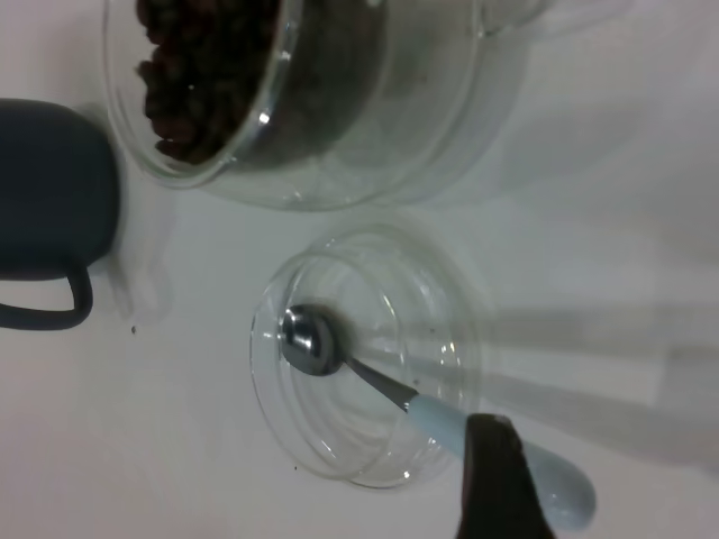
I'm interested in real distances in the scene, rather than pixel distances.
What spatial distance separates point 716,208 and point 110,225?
0.282 m

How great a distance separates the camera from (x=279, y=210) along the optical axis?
0.265m

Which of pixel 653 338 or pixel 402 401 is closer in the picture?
pixel 653 338

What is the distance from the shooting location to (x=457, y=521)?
214mm

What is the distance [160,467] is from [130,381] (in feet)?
0.155

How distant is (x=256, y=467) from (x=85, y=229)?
14.7cm

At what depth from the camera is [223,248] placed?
29.2 centimetres

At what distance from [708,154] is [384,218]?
0.328ft

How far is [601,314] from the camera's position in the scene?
0.176 m

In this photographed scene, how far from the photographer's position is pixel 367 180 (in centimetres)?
23.2

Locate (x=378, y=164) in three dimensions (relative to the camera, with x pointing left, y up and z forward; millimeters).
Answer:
(-8, 37, 228)

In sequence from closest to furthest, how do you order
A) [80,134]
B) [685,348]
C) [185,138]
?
1. [685,348]
2. [185,138]
3. [80,134]

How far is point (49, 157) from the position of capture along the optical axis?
32.2cm

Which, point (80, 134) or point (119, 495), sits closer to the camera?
point (80, 134)

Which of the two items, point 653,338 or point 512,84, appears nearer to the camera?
point 653,338

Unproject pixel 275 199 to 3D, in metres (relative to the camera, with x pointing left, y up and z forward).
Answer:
(0.030, 0.030, 0.266)

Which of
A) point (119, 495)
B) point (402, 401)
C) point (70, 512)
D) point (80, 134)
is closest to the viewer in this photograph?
point (402, 401)

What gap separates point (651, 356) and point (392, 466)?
0.098m

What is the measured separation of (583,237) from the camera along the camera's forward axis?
179 mm

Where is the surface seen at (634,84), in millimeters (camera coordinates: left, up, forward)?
(-68, 47, 168)

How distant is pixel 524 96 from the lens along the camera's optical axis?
0.621 ft

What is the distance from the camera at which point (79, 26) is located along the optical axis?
373 mm

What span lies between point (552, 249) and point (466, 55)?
0.062m
